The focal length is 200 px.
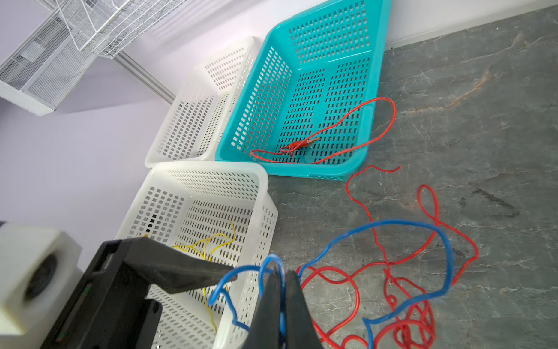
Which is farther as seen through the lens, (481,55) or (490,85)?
(481,55)

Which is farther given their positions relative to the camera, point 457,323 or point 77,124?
point 77,124

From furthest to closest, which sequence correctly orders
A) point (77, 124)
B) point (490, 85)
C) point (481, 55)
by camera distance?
point (77, 124), point (481, 55), point (490, 85)

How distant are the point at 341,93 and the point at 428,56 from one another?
154mm

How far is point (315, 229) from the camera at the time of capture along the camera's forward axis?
1.073 ft

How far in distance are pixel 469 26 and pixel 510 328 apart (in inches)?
16.81

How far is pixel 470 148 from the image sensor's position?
26.3cm

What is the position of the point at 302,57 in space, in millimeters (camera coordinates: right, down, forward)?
(57, -269, 488)

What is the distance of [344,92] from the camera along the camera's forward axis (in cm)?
41.2

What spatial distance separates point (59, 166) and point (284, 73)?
0.681 m

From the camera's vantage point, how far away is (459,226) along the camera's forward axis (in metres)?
0.239

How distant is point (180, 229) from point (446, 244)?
502mm

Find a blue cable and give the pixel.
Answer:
(395, 222)

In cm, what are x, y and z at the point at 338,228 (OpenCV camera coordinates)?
(9.1, 7.6, 30.9)

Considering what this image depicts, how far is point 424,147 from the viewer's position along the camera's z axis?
0.293 m

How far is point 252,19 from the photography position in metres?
0.475

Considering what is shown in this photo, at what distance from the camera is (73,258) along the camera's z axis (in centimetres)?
12.1

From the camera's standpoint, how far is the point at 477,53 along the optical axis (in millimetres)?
307
